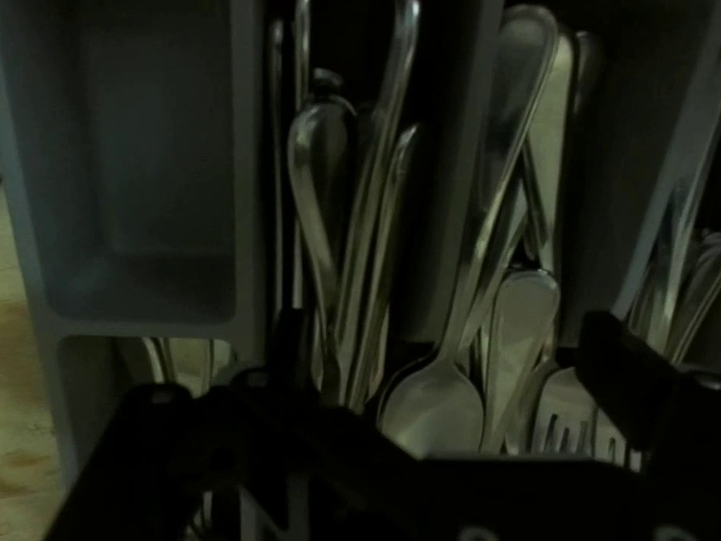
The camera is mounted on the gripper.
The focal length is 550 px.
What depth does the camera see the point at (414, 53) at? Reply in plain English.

The range from the camera to the point at (414, 53) is 15.0 centimeters.

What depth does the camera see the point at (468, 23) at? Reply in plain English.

The range from the camera to the point at (468, 23) is 14.9 centimeters.

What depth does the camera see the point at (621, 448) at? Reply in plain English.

The range from the camera to the point at (621, 448) is 23.2 centimeters.

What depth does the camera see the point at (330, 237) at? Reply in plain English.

The range from the camera to the point at (330, 237) is 17.8 centimeters.

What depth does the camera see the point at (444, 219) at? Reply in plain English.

The range from the camera to the point at (444, 219) is 17.3 centimeters.

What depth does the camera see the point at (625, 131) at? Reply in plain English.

The range from the camera to the point at (625, 131) is 18.4 centimeters.

